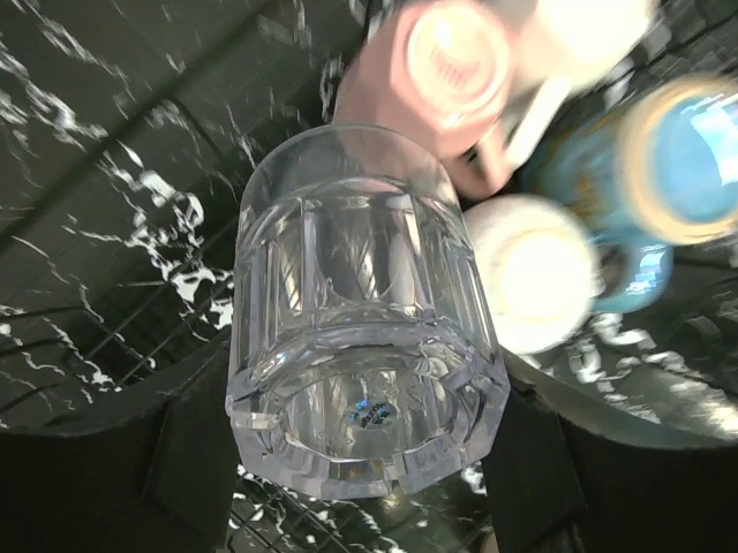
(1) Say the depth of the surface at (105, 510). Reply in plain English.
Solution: It's 0.065 meters away.
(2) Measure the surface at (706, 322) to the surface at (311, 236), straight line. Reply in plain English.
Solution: It comes to 0.427 meters.
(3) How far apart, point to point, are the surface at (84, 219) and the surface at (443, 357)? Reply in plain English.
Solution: My estimate is 0.303 meters.
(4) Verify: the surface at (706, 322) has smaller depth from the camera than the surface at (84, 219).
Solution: No.
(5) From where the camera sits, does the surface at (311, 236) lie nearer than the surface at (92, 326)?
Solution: Yes.
